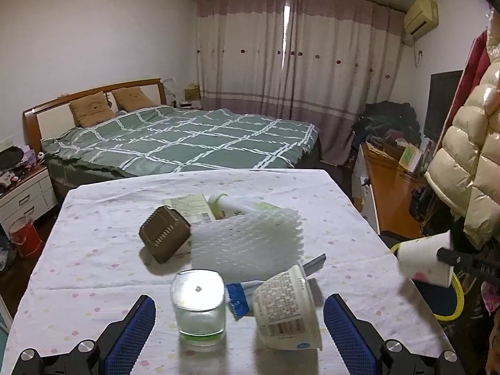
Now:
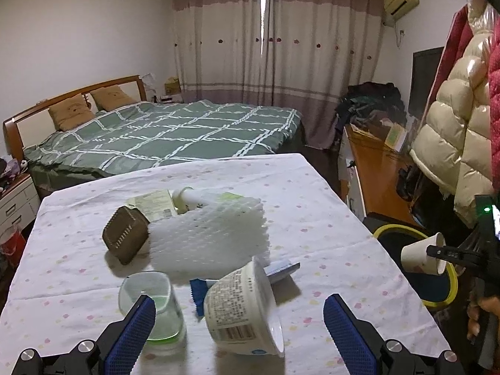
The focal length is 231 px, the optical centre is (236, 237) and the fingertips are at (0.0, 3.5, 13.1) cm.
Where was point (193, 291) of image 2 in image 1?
[230, 293]
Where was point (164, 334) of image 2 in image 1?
[211, 330]
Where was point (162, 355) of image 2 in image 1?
[202, 351]
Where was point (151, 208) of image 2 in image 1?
[189, 211]
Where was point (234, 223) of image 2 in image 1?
[273, 232]
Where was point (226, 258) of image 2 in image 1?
[264, 263]
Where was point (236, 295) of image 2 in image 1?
[288, 293]
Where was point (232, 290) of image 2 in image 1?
[284, 289]
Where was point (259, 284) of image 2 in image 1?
[308, 284]
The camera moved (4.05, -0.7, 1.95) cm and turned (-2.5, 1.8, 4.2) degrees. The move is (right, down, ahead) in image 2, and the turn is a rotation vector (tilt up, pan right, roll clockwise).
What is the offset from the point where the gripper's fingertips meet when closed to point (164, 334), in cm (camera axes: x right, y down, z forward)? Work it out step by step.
In image 1: (211, 330)
Lens distortion: too large to triangulate
Estimated depth ≈ 18.7 cm
Right of the camera ≈ -6.5 cm
Down from the camera ≈ 8.7 cm
From the fingertips = (right, down, depth) − fingertips = (-6.5, 8.7, 18.7) − (0.0, 3.5, 13.1) = (-6.5, 5.2, 5.6) cm
Between the fingers? no
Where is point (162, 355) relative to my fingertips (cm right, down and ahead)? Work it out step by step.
In image 1: (202, 351)
Lens distortion: too large to triangulate
Estimated depth ≈ 20.1 cm
Right of the camera ≈ -7.4 cm
Down from the camera ≈ 11.8 cm
From the fingertips = (right, down, depth) − fingertips = (-7.4, 11.8, 20.1) − (0.0, 3.5, 13.1) = (-7.4, 8.3, 7.0) cm
Between the fingers? no
